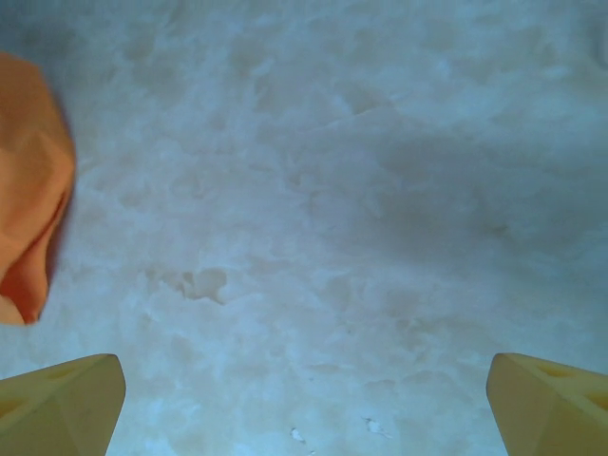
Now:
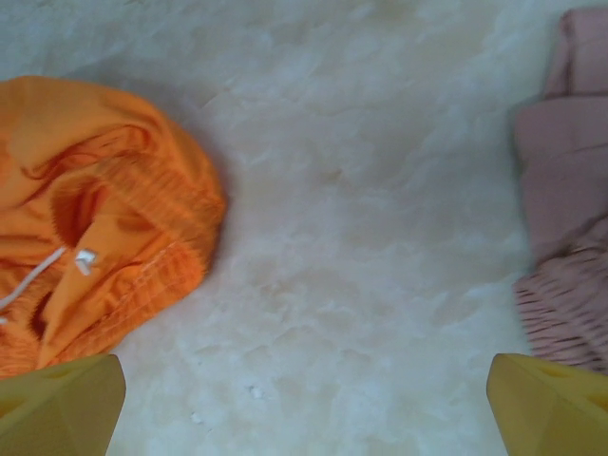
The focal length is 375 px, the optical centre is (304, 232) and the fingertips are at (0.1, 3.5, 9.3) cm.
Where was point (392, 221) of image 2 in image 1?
[559, 294]
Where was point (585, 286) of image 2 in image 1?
out of view
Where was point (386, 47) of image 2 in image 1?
[577, 117]
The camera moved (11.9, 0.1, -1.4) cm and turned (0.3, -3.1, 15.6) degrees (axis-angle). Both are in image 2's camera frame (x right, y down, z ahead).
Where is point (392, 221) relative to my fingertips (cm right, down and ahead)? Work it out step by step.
Same point in image 1: (559, 294)
Lens distortion: small
With the camera's turn undone = (559, 294) rotated by (-0.3, 3.1, -15.6) degrees = (598, 222)
Parallax in x = 598 - 392 = 206 px
Pixels from centre = 598 - 304 = 294 px
Depth = (focal length * move right - pixels from centre * move ahead) / parallax = (375 * 11.9 - 294 * (-1.4)) / 206 = (4462.5 - (-411.6)) / 206 = 4874.1 / 206 = 23.7 cm
Right of the camera = (x - centre x) * depth / focal length = (392 - 304) * 23.7 / 375 = 5.6 cm
Down from the camera = (y - centre y) * depth / focal length = (221 - 232) * 23.7 / 375 = -0.7 cm
From the fingertips = (right, down, depth) - fingertips = (5.6, -0.7, 23.7) - (0.1, 3.5, 9.3) = (5.5, -4.2, 14.4) cm
Between the fingers? no
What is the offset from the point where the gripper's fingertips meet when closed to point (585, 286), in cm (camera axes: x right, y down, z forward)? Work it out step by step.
Same point in image 1: out of view, so can't triangulate
Depth by eye ~ 16.2 cm
Right of the camera ~ 12.3 cm
Down from the camera ~ 2.4 cm
From the fingertips = (right, down, depth) - fingertips = (12.3, 2.4, 16.2) - (0.1, 3.5, 9.3) = (12.2, -1.1, 6.9) cm
Between the fingers? no
